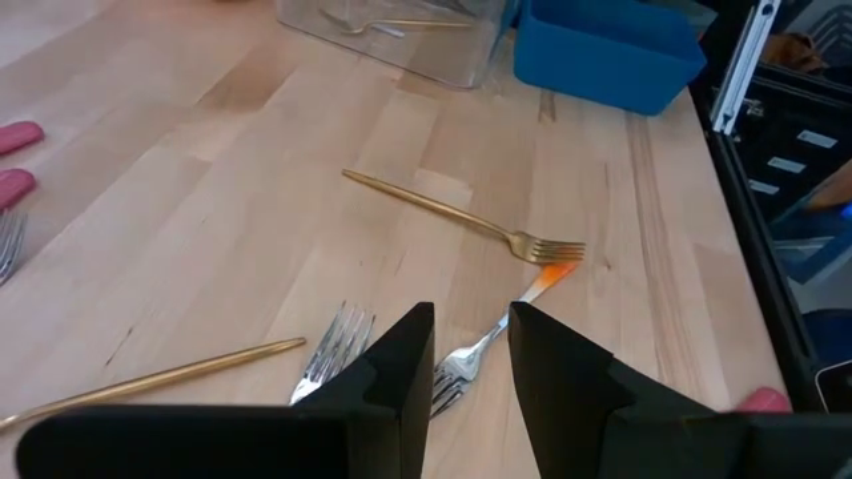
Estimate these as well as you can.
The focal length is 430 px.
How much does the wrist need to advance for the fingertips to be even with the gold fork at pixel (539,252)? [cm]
Roughly 19.4 cm ahead of the tips.
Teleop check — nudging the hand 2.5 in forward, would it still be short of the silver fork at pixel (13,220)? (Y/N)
Y
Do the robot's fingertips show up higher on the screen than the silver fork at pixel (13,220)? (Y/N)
N.
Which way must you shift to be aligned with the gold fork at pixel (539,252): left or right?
Right, no doubt.
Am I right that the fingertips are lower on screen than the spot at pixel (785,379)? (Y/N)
N.
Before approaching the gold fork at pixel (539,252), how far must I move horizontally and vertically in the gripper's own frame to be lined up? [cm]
It's 6.9 cm to the right and 5.7 cm down.
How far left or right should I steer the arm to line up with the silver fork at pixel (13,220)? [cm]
Around 25.8 cm to the left.
